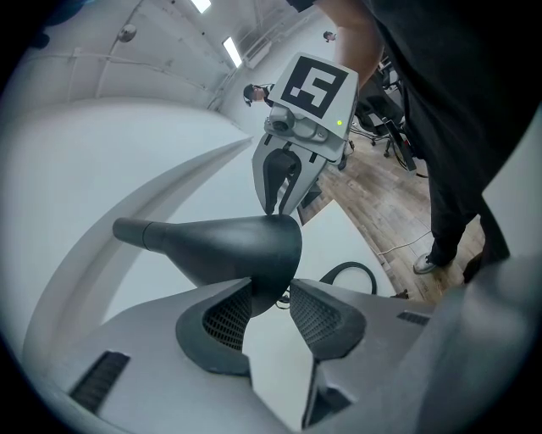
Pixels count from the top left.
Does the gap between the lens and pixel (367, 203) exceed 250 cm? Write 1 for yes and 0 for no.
0

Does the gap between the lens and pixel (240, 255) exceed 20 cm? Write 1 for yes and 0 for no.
0

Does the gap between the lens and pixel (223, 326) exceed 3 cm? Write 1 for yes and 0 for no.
1

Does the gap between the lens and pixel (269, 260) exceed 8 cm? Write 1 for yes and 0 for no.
1

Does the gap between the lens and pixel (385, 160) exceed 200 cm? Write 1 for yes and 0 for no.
0

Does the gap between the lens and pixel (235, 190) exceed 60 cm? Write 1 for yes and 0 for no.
1

